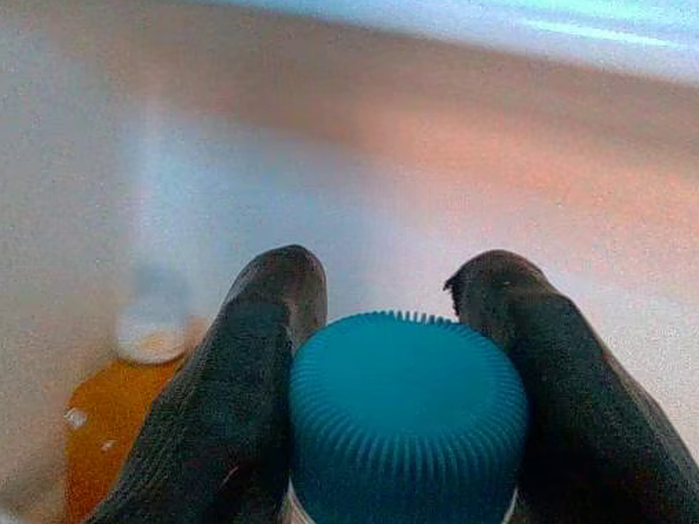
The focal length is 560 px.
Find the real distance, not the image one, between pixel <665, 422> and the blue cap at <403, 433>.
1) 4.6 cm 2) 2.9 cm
2)
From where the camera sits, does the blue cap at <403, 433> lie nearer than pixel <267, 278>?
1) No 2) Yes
2)
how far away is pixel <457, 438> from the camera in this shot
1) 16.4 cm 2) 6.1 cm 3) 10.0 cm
2)
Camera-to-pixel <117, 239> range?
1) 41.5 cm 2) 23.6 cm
2)
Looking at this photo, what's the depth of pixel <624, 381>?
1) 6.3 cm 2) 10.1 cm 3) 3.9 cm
1)
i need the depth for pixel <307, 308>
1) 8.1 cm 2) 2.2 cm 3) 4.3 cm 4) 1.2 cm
1)
